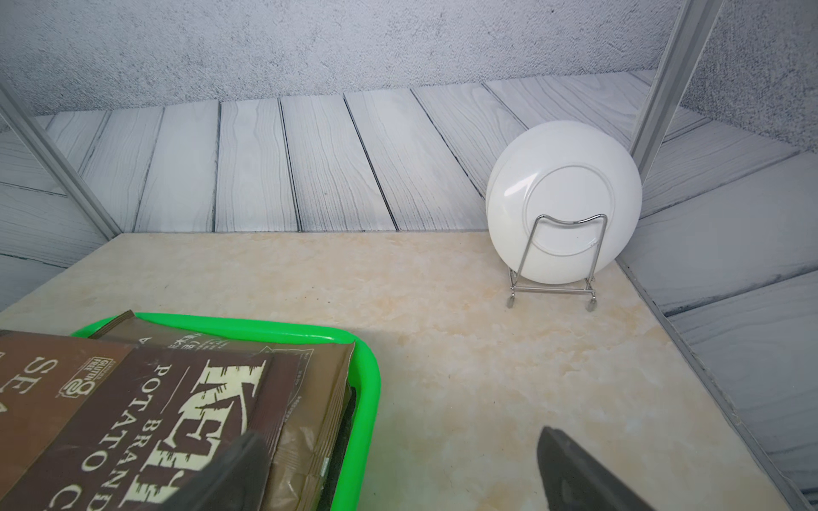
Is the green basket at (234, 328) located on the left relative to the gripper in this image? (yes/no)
Yes.

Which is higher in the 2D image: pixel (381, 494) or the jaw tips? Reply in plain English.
In the 2D image, the jaw tips appear higher than pixel (381, 494).

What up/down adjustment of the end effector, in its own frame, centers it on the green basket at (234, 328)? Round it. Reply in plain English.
The gripper's vertical error to the green basket at (234, 328), expressed in its own frame, is 10 centimetres down.

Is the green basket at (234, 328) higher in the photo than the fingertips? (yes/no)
Yes.

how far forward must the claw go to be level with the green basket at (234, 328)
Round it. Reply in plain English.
Along the tool axis, the green basket at (234, 328) sits beyond the tool tip by 19 centimetres.

